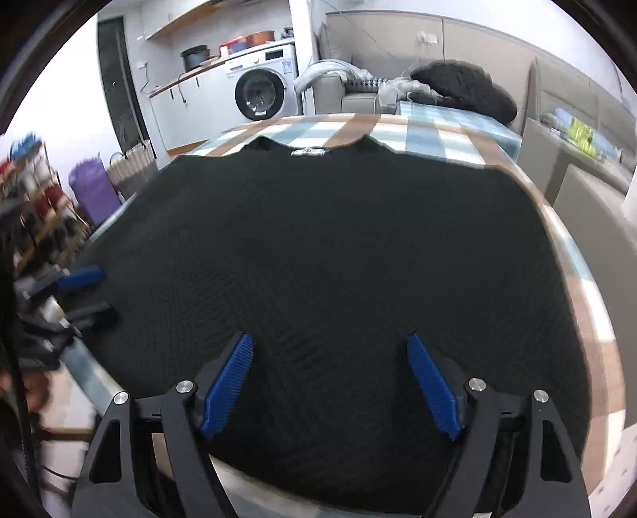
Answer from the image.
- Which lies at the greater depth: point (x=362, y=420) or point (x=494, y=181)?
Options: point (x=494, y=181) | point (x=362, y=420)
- point (x=494, y=181)
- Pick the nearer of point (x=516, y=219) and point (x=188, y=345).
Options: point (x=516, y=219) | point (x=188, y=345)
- point (x=188, y=345)
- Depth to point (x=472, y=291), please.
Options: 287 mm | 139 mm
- 139 mm
